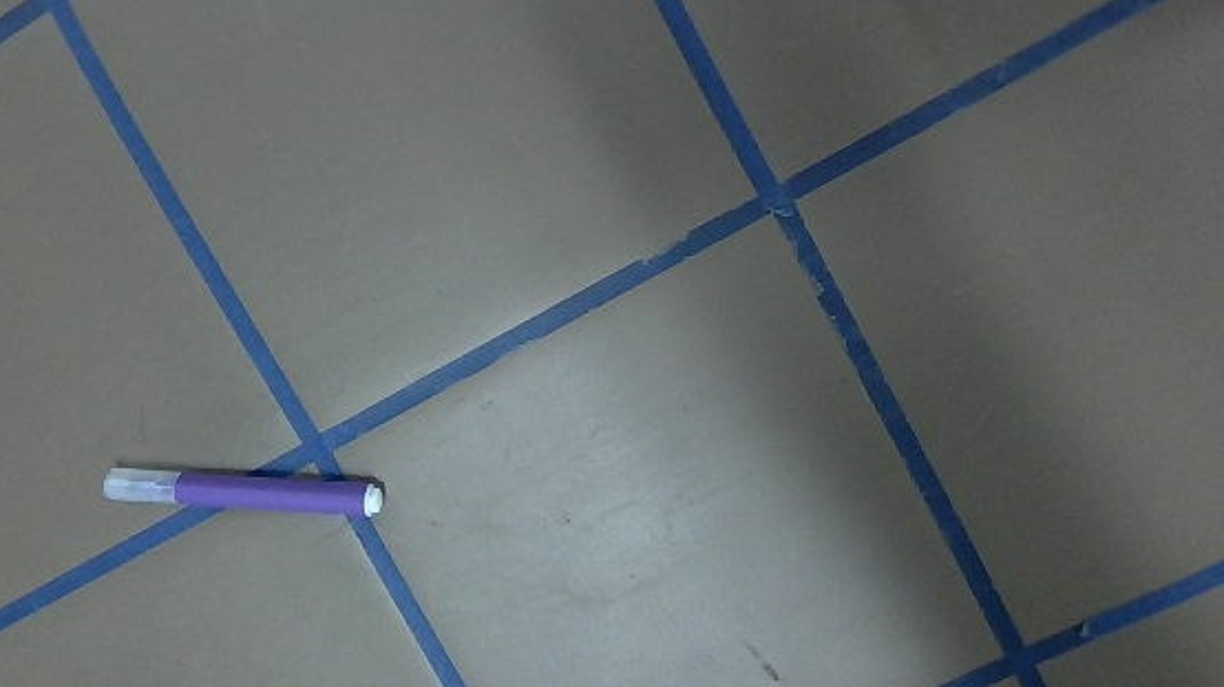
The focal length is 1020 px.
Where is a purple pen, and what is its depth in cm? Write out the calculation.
Position in the image: (127, 484)
Endpoints: (104, 484), (382, 499)
Span in pixels = √((382 − 104)² + (499 − 484)²) = 278 px
Real span ≈ 12.6 cm
Depth = focal length × real span ÷ span in pixels = 1020 × 12.6 ÷ 278 = 46.2 cm
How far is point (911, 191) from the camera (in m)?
0.43
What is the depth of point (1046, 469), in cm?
44.4
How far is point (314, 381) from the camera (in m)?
0.45
